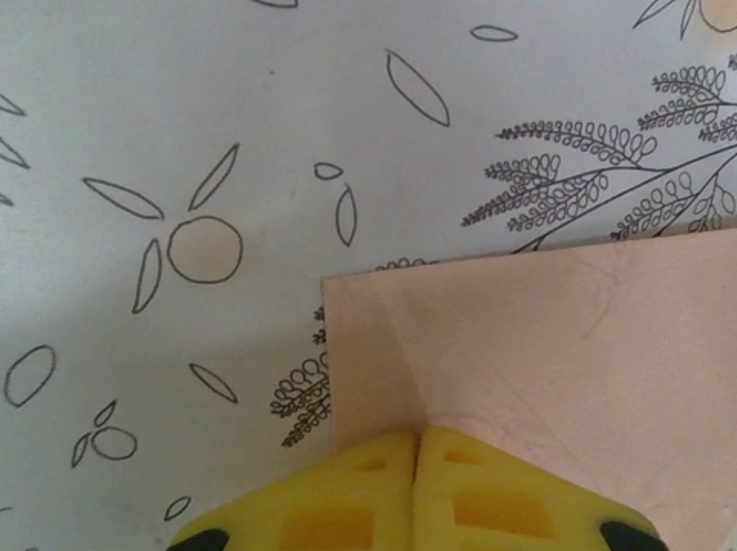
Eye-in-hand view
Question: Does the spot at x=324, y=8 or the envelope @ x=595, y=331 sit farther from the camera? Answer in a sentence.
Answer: Of the spot at x=324, y=8 and the envelope @ x=595, y=331, the one sitting further away is the envelope @ x=595, y=331.

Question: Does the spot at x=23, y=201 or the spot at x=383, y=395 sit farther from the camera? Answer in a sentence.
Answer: Of the spot at x=23, y=201 and the spot at x=383, y=395, the one sitting further away is the spot at x=383, y=395.

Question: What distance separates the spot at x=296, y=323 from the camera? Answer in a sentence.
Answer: The z-distance from the camera to the spot at x=296, y=323 is 8.4 centimeters.

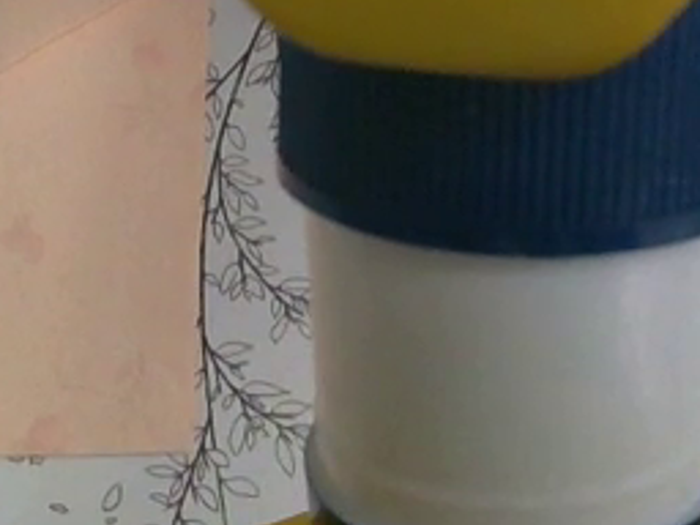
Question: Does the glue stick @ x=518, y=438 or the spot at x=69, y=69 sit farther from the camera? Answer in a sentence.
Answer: Of the glue stick @ x=518, y=438 and the spot at x=69, y=69, the one sitting further away is the spot at x=69, y=69.

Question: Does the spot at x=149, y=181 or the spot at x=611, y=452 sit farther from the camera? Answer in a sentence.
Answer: Of the spot at x=149, y=181 and the spot at x=611, y=452, the one sitting further away is the spot at x=149, y=181.

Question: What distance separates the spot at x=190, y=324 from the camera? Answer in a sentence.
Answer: The z-distance from the camera to the spot at x=190, y=324 is 21.8 centimeters.

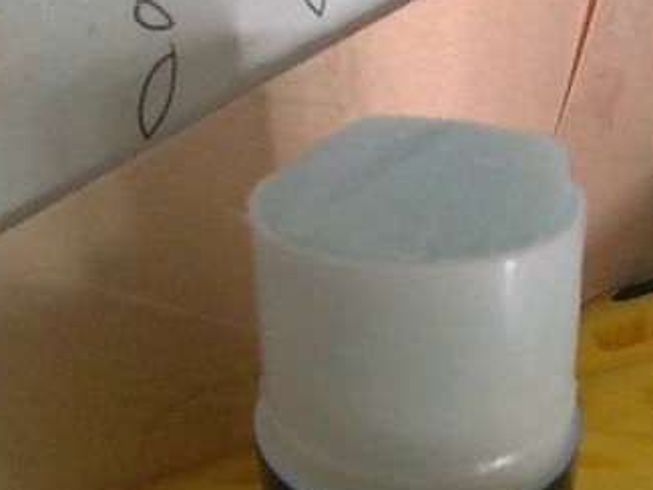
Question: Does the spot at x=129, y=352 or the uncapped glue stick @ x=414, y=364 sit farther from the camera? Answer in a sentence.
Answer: Of the spot at x=129, y=352 and the uncapped glue stick @ x=414, y=364, the one sitting further away is the spot at x=129, y=352.

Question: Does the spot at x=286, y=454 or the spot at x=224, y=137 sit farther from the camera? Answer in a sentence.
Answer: Of the spot at x=286, y=454 and the spot at x=224, y=137, the one sitting further away is the spot at x=224, y=137.

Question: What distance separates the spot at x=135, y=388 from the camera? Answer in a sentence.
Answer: The z-distance from the camera to the spot at x=135, y=388 is 7.8 centimeters.

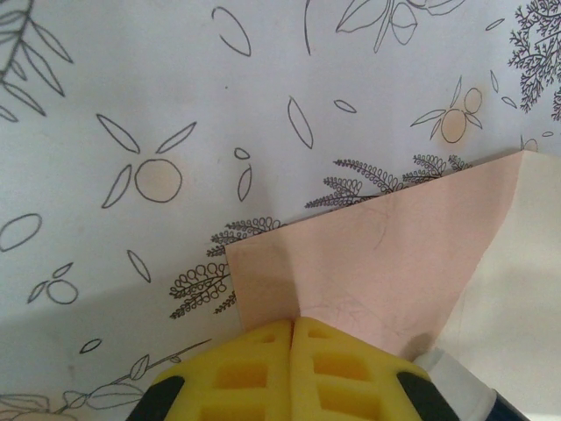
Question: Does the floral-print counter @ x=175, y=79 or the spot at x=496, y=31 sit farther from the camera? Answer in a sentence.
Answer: Of the floral-print counter @ x=175, y=79 and the spot at x=496, y=31, the one sitting further away is the spot at x=496, y=31.

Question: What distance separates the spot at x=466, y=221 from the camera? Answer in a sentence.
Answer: The z-distance from the camera to the spot at x=466, y=221 is 11.4 centimeters.

